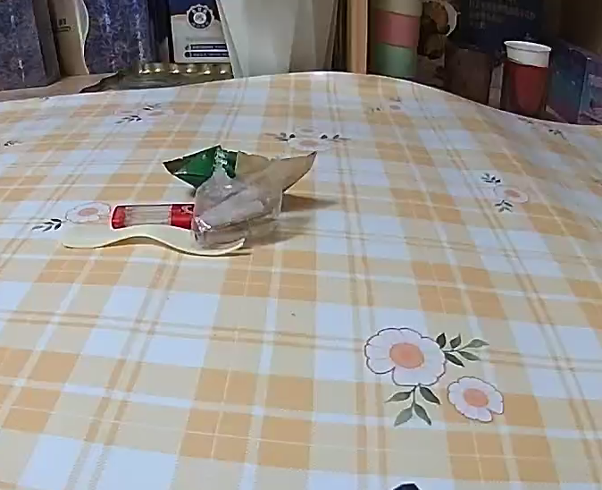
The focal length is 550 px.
How long would a straight line from the red-capped tube seen at x=153, y=215 to the spot at x=56, y=70 be, in cm? A rough figure will do. If something is missing from the image, reply 'n/a'.

66

depth of the spot at x=544, y=131
(in cm) A rough figure will do.

61

What distance separates the spot at x=99, y=339 from the camera, in cm? A rough figure will do.

24

How do the checked worktop seen at x=251, y=394 and the spot at x=328, y=69 compare, which is closer to the camera? If something is missing from the image, reply 'n/a'.

checked worktop seen at x=251, y=394

